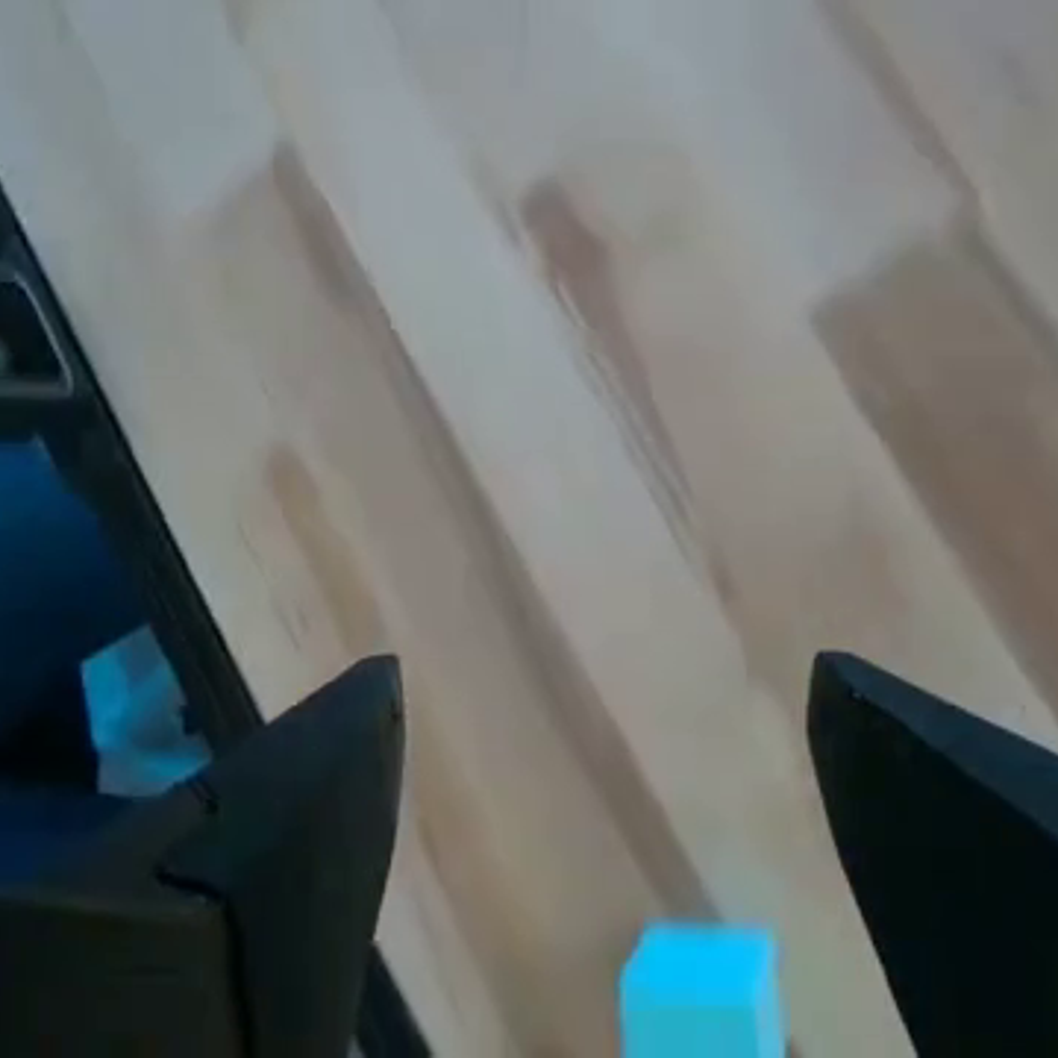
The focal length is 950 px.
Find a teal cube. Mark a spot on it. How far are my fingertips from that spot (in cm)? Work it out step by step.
Where the fingertips would meet: at (619, 695), depth ≈ 10.9 cm
Teal cube: at (700, 1009), depth ≈ 20.2 cm
Forward = object depth − fingertip depth = 20.2 − 10.9 = 9.3 cm
Right of the fingertips ≈ 2.6 cm
Down from the fingertips ≈ 8.3 cm
Straight-line distance = √(forward² + right² + down²) = √(9.3² + 2.6² + 8.3²) = 12.7 cm
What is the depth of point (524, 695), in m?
0.246
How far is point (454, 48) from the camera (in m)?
0.244
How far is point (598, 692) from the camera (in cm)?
23.9
